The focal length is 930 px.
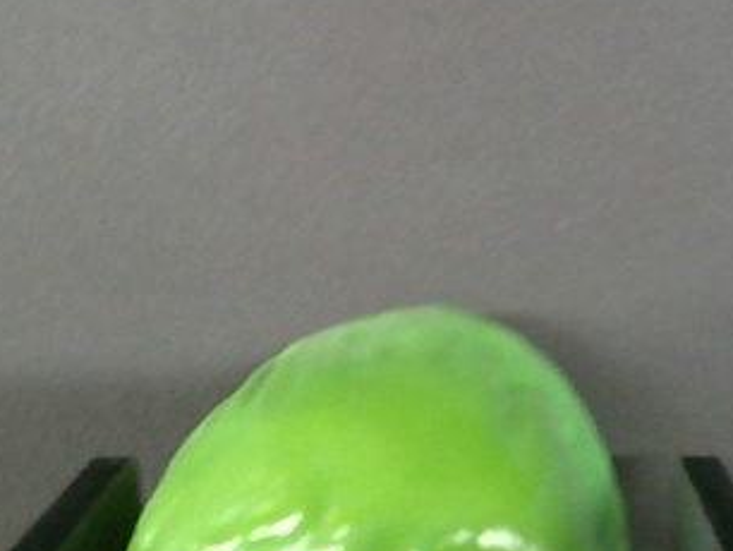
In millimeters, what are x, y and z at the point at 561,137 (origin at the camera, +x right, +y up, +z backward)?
(35, 25, -163)

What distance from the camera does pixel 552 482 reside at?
120 millimetres

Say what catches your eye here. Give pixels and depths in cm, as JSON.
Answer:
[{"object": "apple", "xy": [377, 533], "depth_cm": 11.4}]

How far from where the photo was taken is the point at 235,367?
18.1 cm

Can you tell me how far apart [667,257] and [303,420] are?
76 millimetres

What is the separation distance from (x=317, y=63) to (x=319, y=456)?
0.080m

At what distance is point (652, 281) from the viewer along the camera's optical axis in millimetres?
163

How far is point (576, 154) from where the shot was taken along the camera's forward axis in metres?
0.163

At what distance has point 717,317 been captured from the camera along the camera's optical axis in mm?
162

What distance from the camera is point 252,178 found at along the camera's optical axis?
0.574 ft

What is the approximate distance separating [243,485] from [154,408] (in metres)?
0.070

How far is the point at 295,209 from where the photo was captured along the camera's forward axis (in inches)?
6.86

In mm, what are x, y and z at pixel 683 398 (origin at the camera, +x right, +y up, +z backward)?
(57, -22, -165)

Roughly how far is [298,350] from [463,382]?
1.08 inches

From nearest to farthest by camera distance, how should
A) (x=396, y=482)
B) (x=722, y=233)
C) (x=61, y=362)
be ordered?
(x=396, y=482) < (x=722, y=233) < (x=61, y=362)

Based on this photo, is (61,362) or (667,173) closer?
(667,173)

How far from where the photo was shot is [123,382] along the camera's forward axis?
0.608 feet
